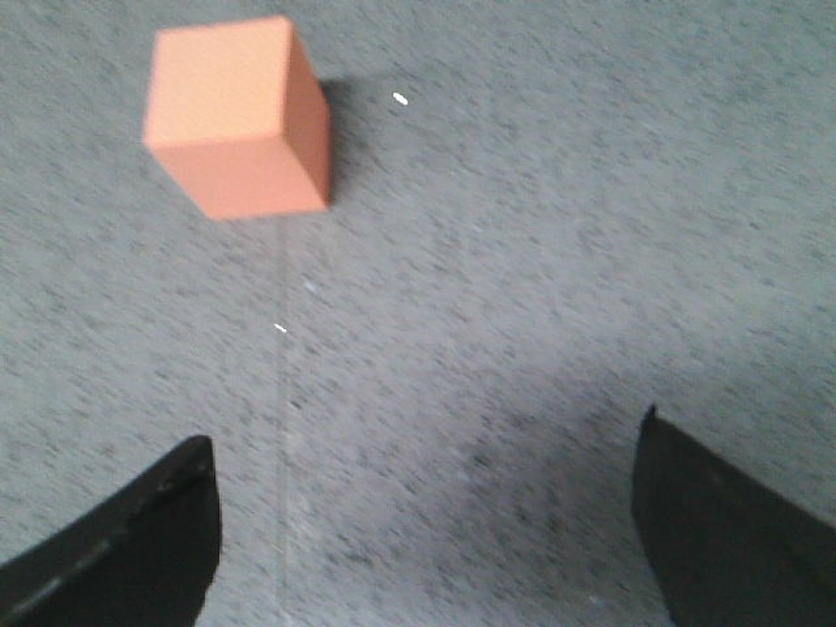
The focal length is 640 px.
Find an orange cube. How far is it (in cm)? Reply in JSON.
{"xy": [237, 116], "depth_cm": 26.9}
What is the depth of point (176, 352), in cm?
30.0
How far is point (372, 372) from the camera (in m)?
0.284
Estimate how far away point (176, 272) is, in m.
0.317
